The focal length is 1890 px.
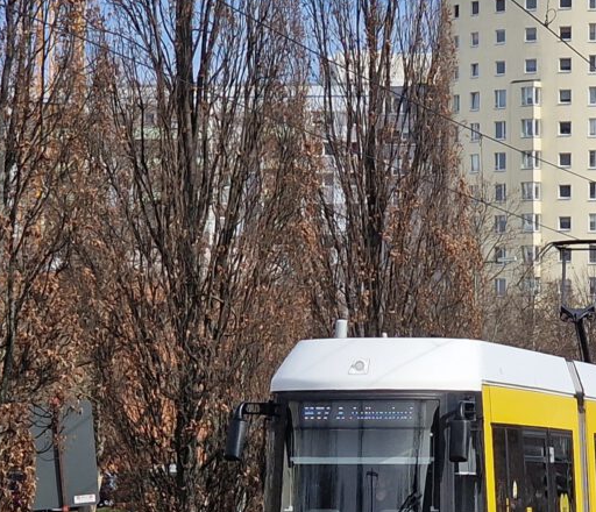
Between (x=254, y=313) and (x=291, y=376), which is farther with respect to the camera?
(x=254, y=313)

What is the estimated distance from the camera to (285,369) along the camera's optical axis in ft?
58.5

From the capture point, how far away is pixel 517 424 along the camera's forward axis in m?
18.3

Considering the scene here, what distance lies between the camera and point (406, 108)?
28.2m

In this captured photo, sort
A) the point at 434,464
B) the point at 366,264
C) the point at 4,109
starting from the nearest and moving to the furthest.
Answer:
1. the point at 434,464
2. the point at 4,109
3. the point at 366,264

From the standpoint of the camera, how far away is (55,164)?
20887mm

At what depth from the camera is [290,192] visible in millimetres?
24383

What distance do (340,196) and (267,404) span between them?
452 inches

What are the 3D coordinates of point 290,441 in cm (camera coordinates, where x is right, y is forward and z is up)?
(-7, 1745, -171)

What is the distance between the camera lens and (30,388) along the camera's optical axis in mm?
20781

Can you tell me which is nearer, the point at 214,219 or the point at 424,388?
the point at 424,388

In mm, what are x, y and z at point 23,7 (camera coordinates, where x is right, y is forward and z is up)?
(-3013, 20982, 2738)

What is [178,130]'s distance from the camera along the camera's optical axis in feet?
77.5

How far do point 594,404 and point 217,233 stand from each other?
17.7 ft

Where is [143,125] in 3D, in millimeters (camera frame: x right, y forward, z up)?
(-1914, 23631, 1629)

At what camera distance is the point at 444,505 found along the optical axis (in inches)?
666

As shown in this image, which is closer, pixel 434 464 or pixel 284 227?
pixel 434 464

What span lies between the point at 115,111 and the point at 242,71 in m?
1.78

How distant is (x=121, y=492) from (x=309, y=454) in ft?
21.1

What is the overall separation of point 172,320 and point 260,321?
3.72 ft

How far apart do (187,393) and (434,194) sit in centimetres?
708

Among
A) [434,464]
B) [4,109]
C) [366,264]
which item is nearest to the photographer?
[434,464]

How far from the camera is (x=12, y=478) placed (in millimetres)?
20719
